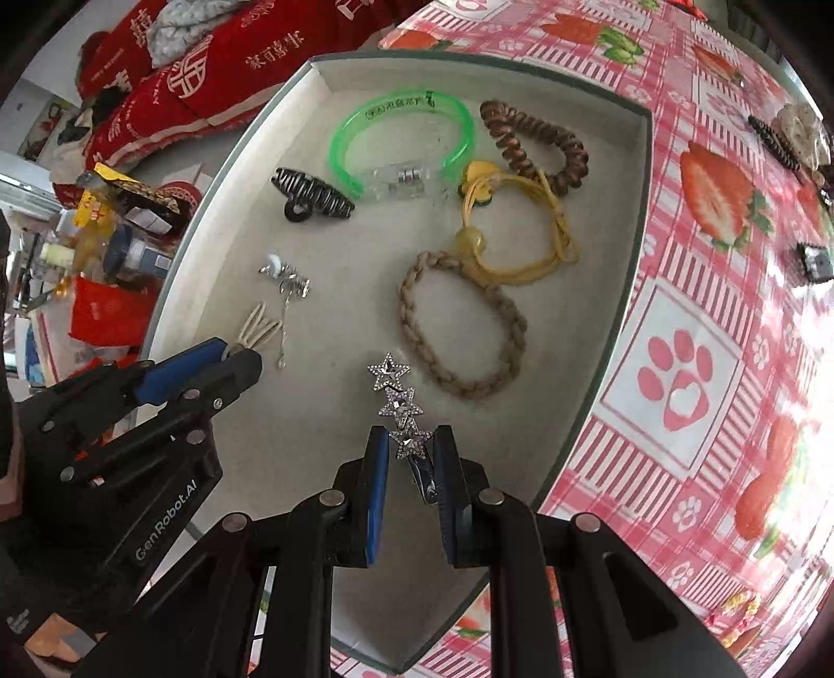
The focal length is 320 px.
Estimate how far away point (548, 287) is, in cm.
12.0
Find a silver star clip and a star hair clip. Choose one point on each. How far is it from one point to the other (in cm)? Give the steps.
Silver star clip: at (389, 370), depth ≈ 13.1 cm
Star hair clip: at (401, 406), depth ≈ 12.8 cm
Offset across the image ≈ 1.5 cm
Depth offset = 13.1 - 12.8 = 0.3 cm
Straight-line distance = sqrt(offset across the image^2 + depth offset^2) = sqrt(1.5^2 + 0.3^2) = 1.5 cm
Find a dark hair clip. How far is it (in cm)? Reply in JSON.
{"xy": [308, 194], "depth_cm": 13.3}
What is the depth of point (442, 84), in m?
0.130
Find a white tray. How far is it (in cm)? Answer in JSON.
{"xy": [285, 441], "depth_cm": 14.5}
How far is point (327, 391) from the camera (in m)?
0.141
